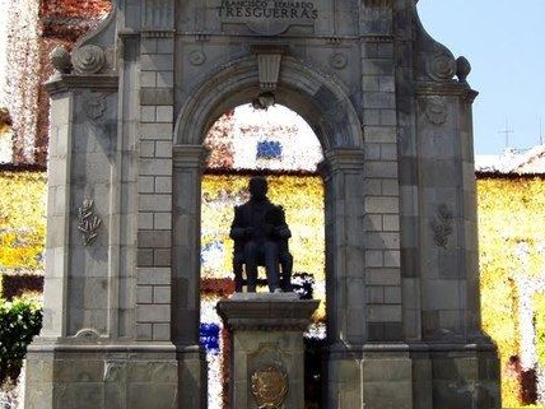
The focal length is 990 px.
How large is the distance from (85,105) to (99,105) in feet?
0.72

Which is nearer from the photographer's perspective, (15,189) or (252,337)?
(252,337)

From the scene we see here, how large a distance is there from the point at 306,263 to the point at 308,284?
6.71 feet

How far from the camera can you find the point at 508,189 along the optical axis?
27.3m

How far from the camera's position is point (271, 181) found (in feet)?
86.9

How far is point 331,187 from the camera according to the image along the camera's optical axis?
1605cm

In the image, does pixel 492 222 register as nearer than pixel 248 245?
No

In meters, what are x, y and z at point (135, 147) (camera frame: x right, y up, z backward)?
(-2.12, 0.89, -15.29)

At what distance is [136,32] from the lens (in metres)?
15.6

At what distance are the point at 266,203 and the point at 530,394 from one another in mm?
13464

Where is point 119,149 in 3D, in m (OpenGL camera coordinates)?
(-2.39, 0.85, -15.36)

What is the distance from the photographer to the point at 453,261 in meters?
15.8

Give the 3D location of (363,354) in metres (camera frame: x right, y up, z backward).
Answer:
(1.36, -2.25, -14.90)

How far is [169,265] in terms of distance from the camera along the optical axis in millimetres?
14987

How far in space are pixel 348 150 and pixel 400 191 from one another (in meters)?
1.08

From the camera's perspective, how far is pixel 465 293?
51.8 feet

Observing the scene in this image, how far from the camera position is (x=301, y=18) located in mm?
15892

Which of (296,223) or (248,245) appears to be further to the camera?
(296,223)

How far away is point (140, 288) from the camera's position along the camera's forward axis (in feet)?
48.6

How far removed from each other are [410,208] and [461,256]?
1.15m

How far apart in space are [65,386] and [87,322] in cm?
103
